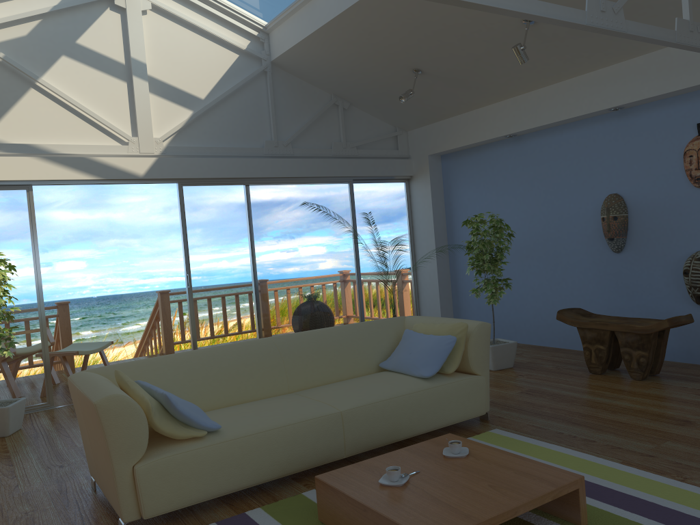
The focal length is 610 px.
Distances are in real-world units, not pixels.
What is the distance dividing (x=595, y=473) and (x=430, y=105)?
183 inches

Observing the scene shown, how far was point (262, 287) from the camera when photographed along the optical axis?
644 centimetres

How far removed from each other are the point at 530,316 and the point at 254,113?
143 inches

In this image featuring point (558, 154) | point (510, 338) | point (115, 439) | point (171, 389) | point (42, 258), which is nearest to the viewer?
point (115, 439)

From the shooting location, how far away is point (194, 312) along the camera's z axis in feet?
19.8

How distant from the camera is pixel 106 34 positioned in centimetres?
567

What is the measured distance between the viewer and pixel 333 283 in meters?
6.92

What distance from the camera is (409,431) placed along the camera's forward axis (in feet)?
11.5

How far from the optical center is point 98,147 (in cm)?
556

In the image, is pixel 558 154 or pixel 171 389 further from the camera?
pixel 558 154

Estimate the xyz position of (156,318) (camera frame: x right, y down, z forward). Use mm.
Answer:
(-2625, 764, 8213)

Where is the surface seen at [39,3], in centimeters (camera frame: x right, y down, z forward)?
(-274, -229, 537)

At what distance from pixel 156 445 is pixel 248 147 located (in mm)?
4046

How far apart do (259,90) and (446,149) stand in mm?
2198

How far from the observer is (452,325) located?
12.8 feet

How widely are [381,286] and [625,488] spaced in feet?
15.5

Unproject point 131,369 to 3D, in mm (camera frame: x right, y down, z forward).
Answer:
(-1231, 603, 3415)

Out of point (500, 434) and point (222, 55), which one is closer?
point (500, 434)

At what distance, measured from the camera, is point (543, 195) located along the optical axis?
6.12m

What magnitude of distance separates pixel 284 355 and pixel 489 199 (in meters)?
3.73

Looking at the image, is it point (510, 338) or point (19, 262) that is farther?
point (510, 338)

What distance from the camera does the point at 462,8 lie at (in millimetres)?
4868

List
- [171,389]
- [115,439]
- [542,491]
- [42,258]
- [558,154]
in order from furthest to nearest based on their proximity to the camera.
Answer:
[42,258] > [558,154] > [171,389] > [115,439] > [542,491]
